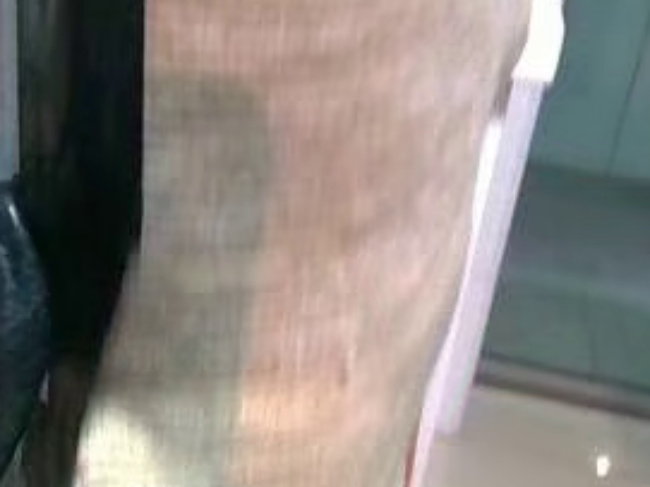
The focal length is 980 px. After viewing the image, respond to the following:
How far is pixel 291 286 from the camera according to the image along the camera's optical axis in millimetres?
100

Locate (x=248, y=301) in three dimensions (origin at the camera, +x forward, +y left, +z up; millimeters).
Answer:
(98, 8, -6)

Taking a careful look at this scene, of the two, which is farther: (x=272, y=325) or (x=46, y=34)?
(x=272, y=325)

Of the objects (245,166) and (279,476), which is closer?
(245,166)

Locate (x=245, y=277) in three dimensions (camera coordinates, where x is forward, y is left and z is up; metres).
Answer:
(0.096, 0.008, -0.003)

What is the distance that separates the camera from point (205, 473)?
106 mm

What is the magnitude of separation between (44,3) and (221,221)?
26 millimetres

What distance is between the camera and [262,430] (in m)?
0.108

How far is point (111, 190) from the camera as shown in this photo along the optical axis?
8.6cm

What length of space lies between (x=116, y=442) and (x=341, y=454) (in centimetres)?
2.9

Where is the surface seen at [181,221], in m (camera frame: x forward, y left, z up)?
(0.090, 0.013, 0.002)

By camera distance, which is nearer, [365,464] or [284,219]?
[284,219]

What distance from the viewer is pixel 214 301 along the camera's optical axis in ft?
0.313

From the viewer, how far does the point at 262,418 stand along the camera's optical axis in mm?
107

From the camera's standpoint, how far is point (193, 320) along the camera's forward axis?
0.312 feet

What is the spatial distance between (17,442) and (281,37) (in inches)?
1.72

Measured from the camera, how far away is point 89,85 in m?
0.081

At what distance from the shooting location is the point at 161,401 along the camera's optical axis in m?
0.098

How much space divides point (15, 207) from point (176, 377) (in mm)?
23

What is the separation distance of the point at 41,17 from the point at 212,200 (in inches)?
0.89
